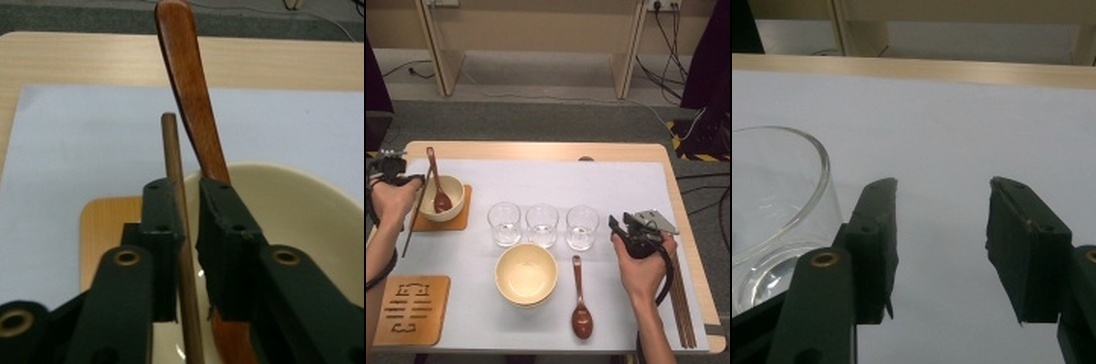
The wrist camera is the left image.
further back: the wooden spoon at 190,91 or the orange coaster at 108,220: orange coaster
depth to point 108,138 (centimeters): 24
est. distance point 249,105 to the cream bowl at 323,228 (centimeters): 14
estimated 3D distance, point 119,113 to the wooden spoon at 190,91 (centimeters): 12
